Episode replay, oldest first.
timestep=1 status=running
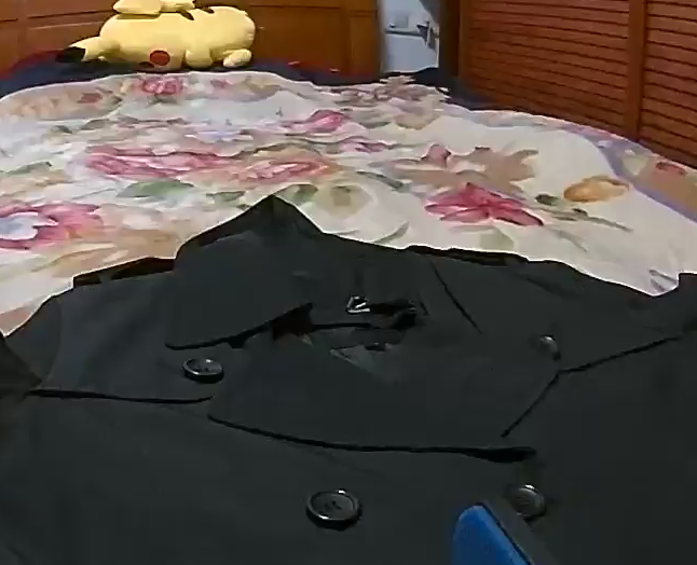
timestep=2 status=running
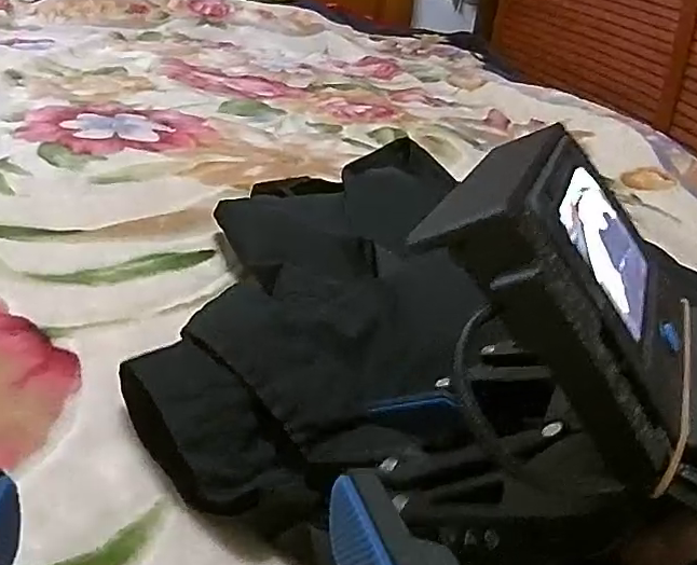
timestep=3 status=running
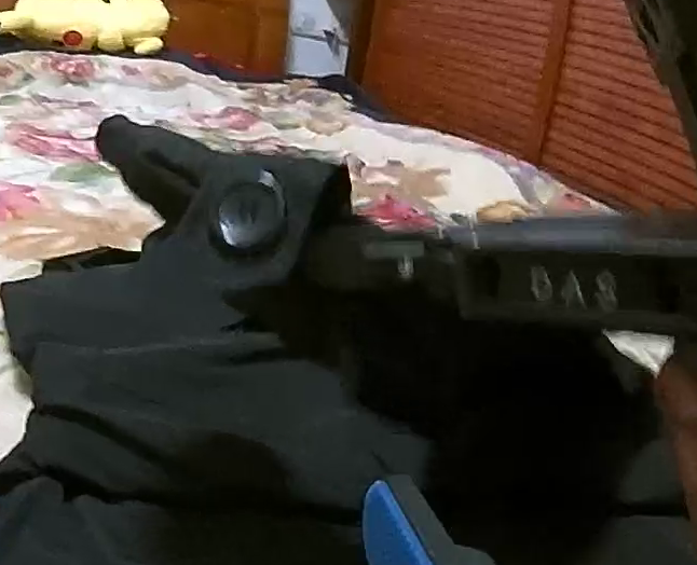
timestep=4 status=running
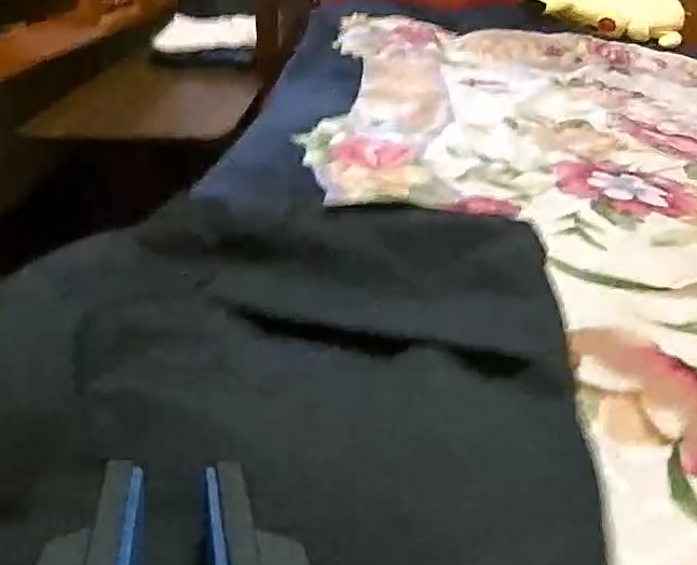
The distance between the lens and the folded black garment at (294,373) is 21.0 centimeters.
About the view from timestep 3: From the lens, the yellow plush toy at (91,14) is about 146.9 centimeters away.
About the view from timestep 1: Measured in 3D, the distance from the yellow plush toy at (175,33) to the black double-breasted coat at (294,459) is 148.0 centimeters.
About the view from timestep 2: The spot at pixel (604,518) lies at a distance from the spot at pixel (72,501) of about 18.7 centimeters.
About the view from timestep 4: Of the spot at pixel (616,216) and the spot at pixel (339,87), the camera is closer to the spot at pixel (616,216).
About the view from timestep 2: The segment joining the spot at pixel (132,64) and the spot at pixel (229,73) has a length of 15.4 centimeters.
